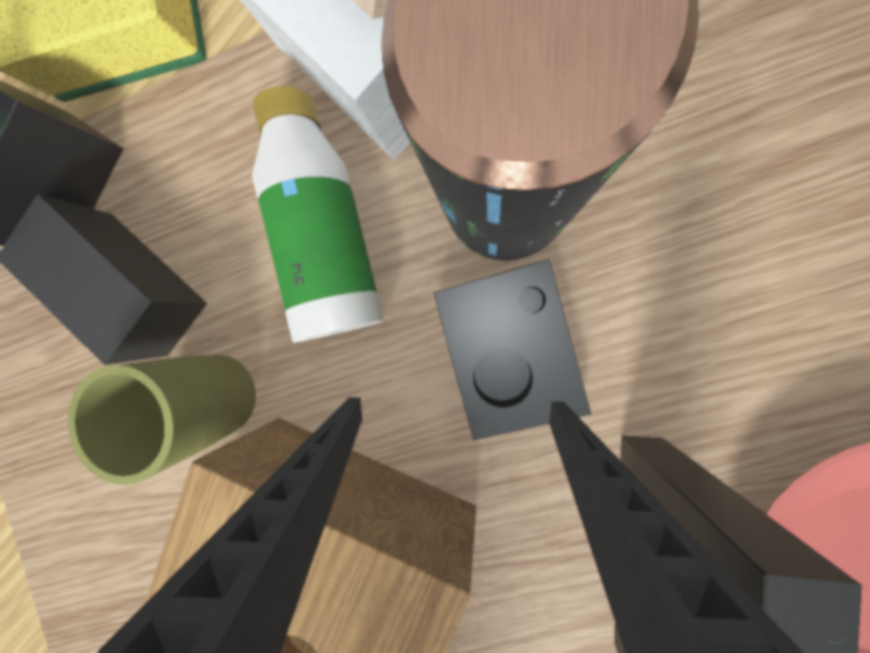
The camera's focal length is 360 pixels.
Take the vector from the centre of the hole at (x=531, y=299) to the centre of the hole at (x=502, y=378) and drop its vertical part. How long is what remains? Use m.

0.041 m

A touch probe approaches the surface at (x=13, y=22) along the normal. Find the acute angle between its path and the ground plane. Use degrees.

90°

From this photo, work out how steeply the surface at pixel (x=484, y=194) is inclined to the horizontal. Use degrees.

90°

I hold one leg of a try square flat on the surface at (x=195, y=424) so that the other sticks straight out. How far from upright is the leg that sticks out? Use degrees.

89°

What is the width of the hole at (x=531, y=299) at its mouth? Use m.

0.013 m

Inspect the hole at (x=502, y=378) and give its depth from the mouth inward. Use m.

0.016 m

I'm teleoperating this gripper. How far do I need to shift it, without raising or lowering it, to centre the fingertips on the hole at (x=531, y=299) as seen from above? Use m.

0.048 m

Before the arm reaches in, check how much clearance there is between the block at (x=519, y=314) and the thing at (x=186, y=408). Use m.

0.120 m

